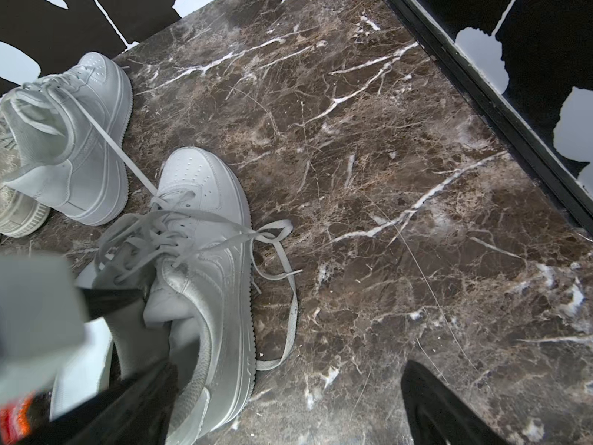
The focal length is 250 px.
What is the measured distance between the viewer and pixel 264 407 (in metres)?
0.24

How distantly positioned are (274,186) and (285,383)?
0.20m

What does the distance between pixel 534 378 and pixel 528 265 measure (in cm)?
8.8

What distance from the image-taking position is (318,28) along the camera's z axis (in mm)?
382

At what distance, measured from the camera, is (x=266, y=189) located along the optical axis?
314mm

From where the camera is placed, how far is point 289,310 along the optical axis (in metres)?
0.26

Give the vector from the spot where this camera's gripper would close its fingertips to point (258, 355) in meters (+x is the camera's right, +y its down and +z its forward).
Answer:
(-0.038, 0.076, 0.161)

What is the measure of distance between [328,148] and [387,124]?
0.07 meters

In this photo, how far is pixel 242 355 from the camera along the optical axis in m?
0.22

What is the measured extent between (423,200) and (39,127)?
0.47 metres

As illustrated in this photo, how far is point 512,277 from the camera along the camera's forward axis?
9.26 inches

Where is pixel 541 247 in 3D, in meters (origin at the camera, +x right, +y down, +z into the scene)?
(0.226, 0.022, 0.239)

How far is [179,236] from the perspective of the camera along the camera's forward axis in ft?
0.70

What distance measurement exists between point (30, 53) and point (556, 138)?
810 mm

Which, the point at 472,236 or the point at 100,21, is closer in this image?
the point at 472,236

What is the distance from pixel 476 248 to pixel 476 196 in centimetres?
5.1

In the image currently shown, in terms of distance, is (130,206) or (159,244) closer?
(159,244)

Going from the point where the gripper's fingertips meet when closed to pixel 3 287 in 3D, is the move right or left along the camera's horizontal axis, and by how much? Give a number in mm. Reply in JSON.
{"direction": "left", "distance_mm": 69}

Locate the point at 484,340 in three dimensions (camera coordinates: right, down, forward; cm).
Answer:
(16.5, 9.8, 22.4)

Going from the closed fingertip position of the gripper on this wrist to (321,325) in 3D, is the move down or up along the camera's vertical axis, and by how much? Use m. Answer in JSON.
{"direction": "down", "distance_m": 0.045}

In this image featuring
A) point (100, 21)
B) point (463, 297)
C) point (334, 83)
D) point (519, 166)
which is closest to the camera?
point (463, 297)

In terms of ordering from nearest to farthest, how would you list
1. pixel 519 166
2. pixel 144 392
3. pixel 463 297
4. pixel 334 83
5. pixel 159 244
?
pixel 144 392 < pixel 159 244 < pixel 463 297 < pixel 519 166 < pixel 334 83

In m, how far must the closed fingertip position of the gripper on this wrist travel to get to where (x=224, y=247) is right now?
0.16

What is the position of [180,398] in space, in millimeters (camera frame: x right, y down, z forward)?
(-82, 116, 170)

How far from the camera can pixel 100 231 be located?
1.132 feet

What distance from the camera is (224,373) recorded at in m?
0.19

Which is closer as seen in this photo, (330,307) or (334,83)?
(330,307)
